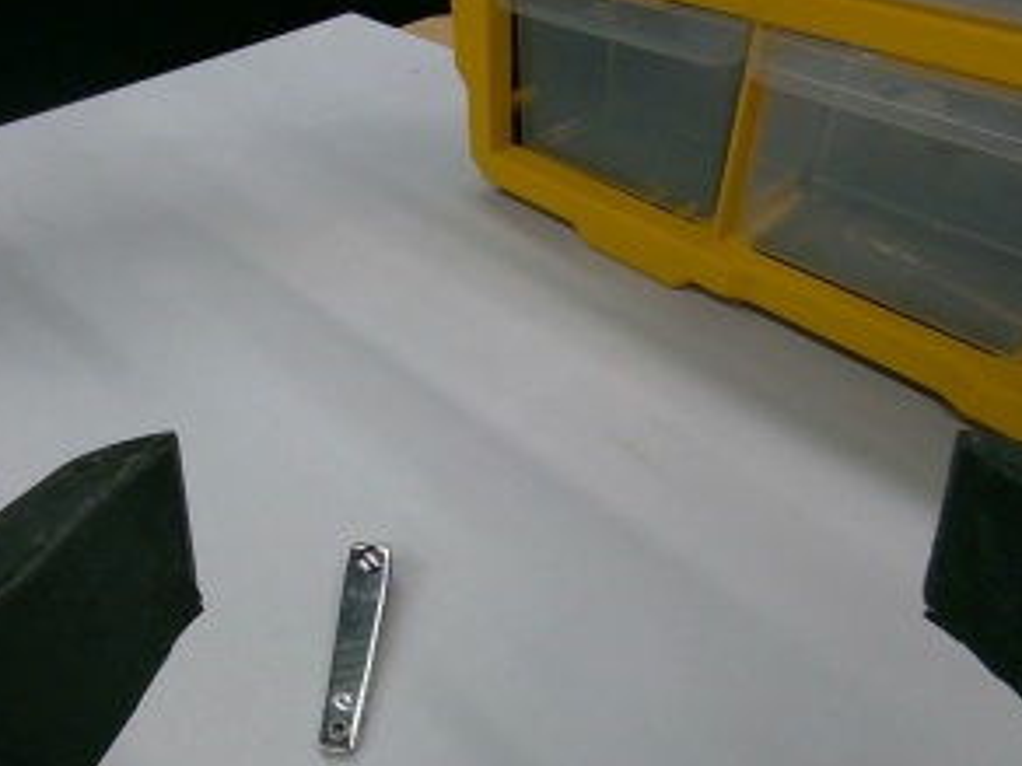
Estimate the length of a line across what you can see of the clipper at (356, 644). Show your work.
Actual span ≈ 5.6 cm
Edges: (339, 755), (372, 547)
Apparent span = √((372 - 339)² + (755 - 547)²) = 211 px
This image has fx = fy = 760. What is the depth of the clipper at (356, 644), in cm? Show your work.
Depth = focal length · actual span / apparent span = 760 · 5.6 / 211 = 20.2 cm
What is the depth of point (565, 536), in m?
0.230
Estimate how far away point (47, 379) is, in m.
0.290
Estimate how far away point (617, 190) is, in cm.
33.0
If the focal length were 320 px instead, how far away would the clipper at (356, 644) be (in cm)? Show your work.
Depth = focal length · actual span / apparent span = 320 · 5.6 / 211 = 8.5 cm
